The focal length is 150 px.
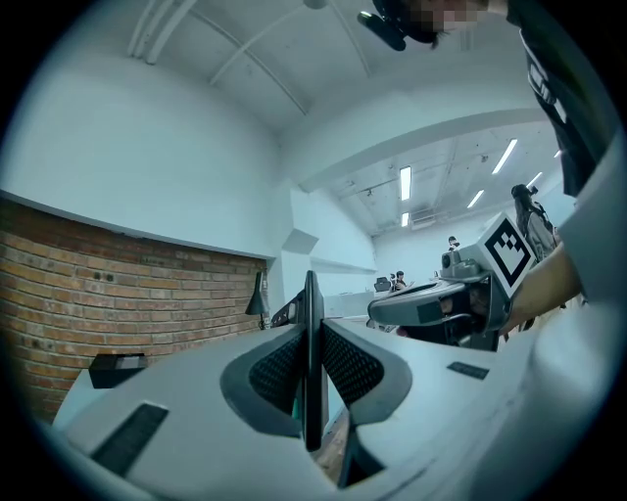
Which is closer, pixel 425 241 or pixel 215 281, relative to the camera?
pixel 215 281

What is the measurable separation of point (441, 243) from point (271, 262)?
5.659m

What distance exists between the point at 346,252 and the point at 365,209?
1.965 meters

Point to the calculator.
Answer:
(312,391)

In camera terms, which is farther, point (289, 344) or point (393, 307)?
point (393, 307)

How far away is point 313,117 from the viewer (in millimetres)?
1398

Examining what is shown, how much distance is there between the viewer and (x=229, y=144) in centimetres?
97.6

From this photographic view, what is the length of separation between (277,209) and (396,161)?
2.622 metres

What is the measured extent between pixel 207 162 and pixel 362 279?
13.583 ft

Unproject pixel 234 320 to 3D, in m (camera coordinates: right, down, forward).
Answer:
(-0.535, 0.493, 0.872)

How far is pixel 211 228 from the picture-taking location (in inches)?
30.15

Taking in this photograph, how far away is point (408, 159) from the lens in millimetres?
2360

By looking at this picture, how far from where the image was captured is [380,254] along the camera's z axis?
16.806ft

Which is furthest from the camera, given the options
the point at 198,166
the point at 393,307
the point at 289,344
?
the point at 198,166

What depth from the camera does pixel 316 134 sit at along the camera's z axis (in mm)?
1333

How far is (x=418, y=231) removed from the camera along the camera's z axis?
4594mm

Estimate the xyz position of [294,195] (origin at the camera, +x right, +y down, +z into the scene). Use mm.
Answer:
(-174, -476, 1280)

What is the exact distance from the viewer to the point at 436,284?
0.145m
